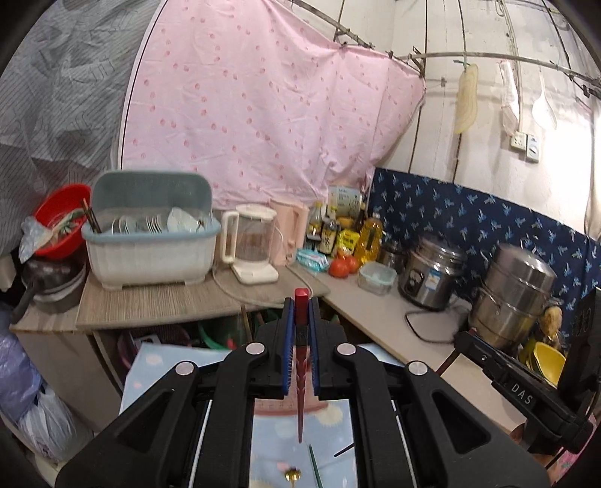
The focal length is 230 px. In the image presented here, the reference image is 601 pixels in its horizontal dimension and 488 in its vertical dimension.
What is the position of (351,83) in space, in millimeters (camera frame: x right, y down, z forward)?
(251, -808, 941)

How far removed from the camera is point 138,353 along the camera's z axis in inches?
15.87

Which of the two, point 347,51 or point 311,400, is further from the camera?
point 347,51

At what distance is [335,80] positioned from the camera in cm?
92.2

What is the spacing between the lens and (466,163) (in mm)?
908

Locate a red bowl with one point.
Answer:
(62,218)

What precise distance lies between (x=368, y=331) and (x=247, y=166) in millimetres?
726

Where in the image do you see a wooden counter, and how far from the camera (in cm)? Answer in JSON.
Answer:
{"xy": [158, 300], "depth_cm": 51.3}

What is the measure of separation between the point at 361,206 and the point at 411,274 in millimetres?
499

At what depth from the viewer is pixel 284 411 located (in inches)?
14.26

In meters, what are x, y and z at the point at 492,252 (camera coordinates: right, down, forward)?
(0.843, 0.040, 0.760)

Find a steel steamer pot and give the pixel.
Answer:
(515, 293)

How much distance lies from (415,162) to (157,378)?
1.459 m

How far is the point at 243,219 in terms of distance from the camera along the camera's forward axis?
705 mm

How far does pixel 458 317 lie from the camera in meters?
0.774

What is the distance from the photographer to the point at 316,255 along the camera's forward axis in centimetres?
103.4

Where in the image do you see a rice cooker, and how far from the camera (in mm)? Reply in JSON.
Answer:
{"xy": [432, 278], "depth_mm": 761}

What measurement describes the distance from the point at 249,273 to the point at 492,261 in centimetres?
80.5

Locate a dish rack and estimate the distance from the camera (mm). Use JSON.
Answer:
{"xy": [150, 240], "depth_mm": 479}

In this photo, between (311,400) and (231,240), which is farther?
(231,240)

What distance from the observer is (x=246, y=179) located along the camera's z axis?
866 mm

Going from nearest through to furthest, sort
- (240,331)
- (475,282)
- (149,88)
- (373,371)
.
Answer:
(373,371) < (149,88) < (240,331) < (475,282)

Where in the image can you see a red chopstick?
[299, 394]
